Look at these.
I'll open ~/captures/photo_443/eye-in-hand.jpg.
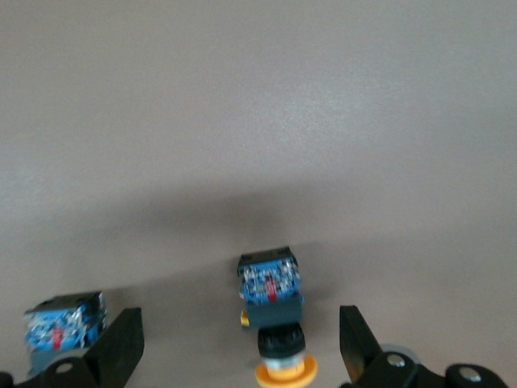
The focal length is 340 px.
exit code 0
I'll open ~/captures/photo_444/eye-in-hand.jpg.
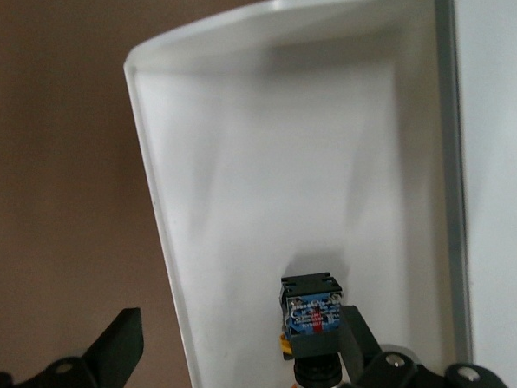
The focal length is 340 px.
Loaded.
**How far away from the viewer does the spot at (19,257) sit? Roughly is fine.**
It's roughly 36cm from the lens.

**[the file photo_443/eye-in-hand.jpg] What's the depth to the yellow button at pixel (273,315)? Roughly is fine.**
Around 20cm.

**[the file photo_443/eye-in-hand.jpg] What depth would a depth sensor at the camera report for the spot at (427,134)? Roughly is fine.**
21cm or so.

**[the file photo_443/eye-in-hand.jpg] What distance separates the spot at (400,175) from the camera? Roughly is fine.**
22cm or so.

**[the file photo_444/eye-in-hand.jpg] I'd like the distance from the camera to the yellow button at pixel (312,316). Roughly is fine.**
The camera is 22cm from the yellow button at pixel (312,316).

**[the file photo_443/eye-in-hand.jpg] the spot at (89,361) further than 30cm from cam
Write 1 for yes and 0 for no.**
0

